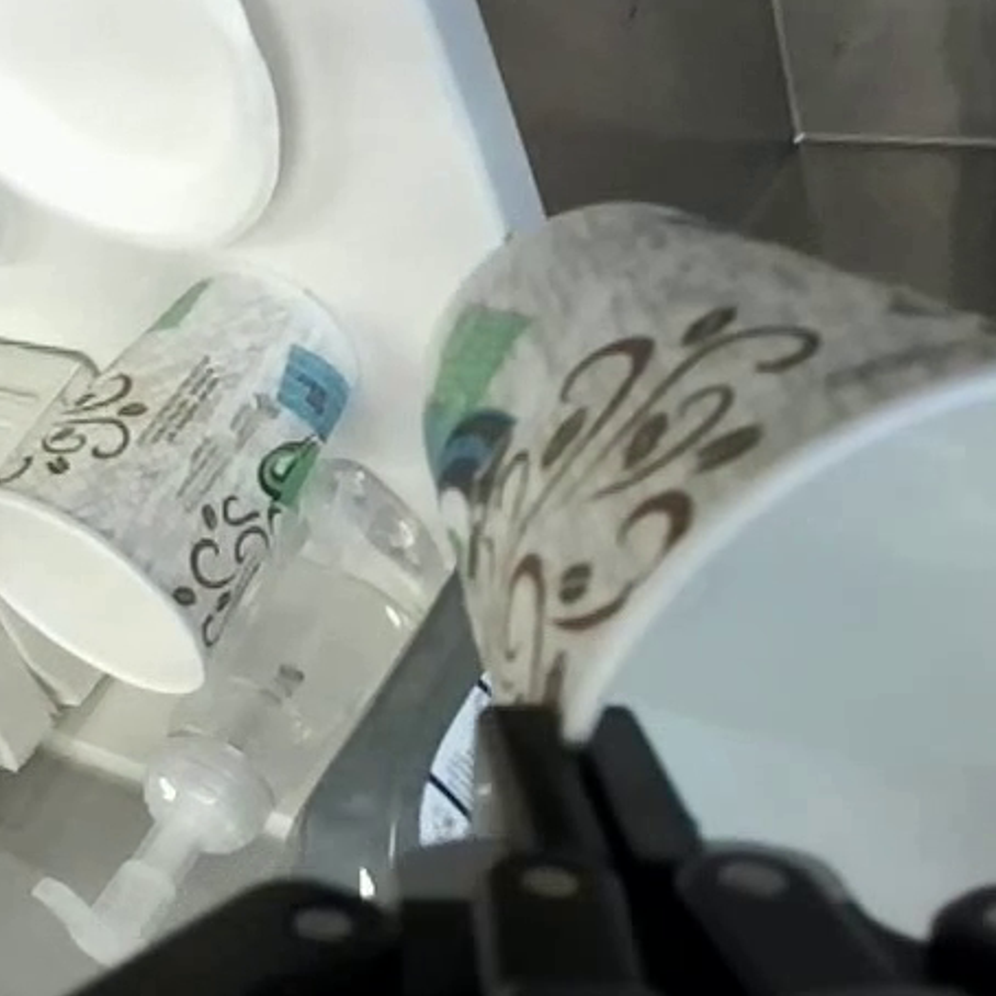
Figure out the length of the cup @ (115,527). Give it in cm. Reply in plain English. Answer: Around 12.4 centimeters long.
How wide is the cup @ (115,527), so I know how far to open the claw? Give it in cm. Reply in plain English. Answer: Close to 7.2 centimeters.
